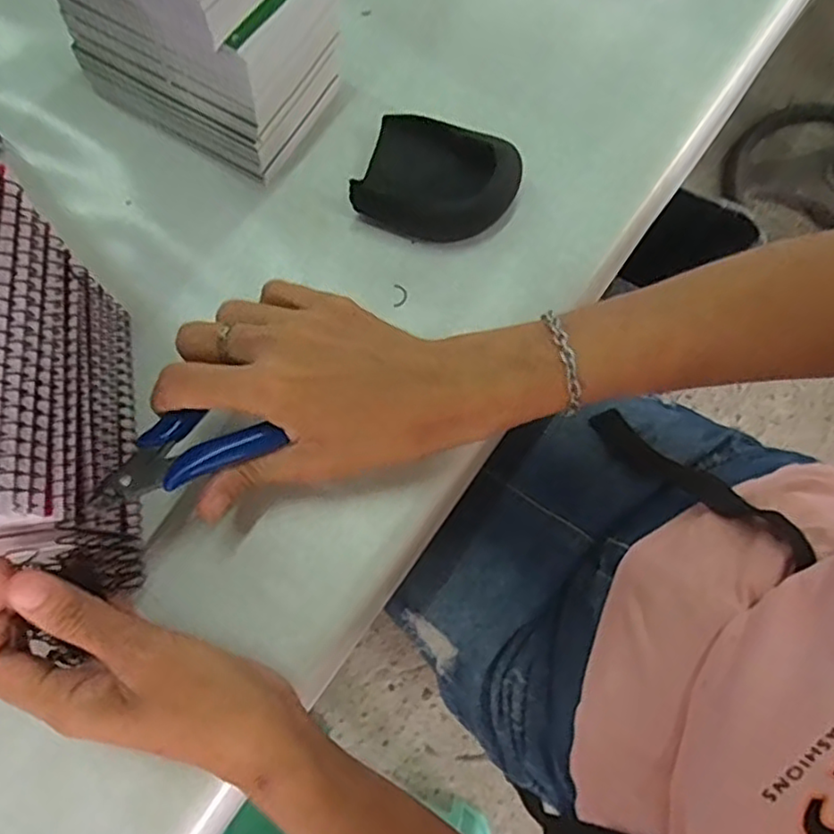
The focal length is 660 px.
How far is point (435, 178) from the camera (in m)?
0.359
